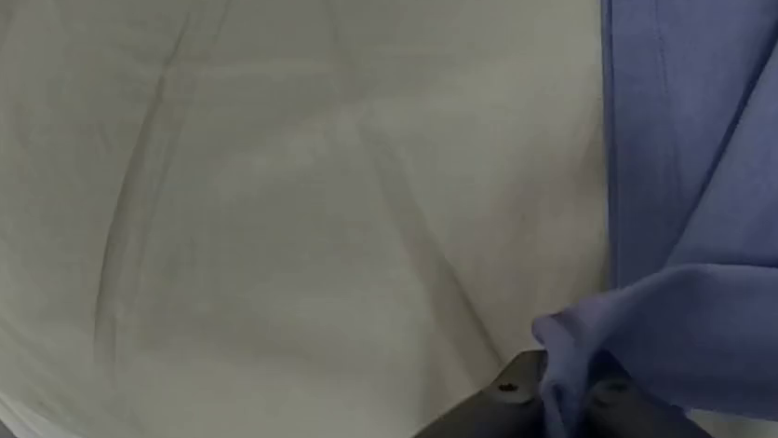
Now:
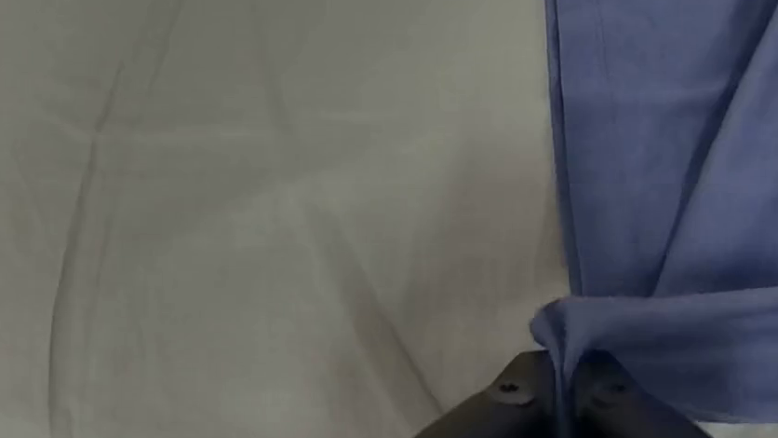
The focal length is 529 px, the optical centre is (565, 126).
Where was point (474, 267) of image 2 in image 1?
[521, 187]
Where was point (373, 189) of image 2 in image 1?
[429, 114]
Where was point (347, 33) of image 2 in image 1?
out of view
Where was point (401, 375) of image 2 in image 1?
[443, 286]
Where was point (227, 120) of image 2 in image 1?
[292, 54]
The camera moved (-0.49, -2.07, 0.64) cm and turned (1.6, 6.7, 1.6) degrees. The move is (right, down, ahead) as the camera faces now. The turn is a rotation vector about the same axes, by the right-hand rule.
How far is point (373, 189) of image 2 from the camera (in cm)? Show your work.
In image 1: (429, 114)
Lens distortion: too large to triangulate
Depth by eye ≈ 18.7 cm
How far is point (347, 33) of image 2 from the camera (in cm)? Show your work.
In image 1: out of view, so can't triangulate
Depth by eye ≈ 23.1 cm
